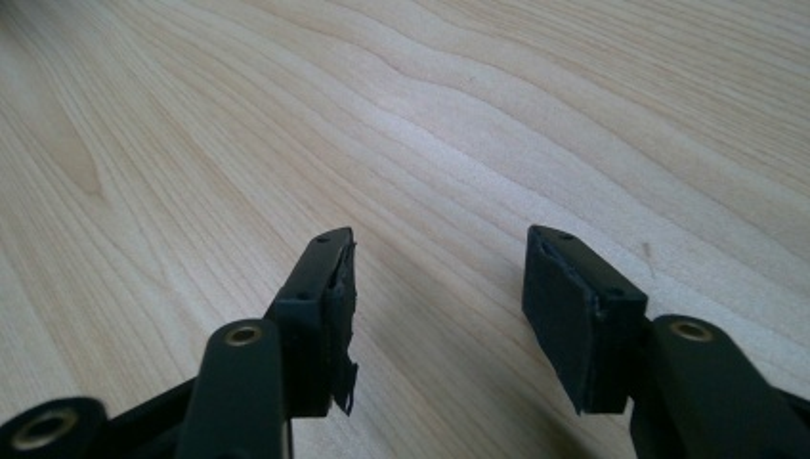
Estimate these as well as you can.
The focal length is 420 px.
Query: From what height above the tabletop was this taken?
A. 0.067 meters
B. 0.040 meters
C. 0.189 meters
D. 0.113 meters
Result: D
